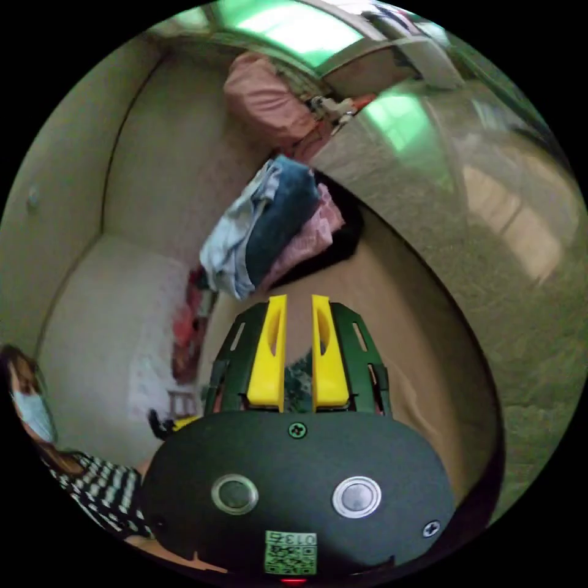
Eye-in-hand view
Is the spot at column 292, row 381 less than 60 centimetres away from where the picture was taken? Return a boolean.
true
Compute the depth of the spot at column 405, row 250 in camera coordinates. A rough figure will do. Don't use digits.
twenty-three centimetres
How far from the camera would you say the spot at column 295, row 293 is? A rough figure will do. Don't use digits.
forty centimetres
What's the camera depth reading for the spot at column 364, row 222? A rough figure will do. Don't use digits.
thirty centimetres
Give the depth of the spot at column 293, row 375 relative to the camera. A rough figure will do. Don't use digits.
thirty-two centimetres
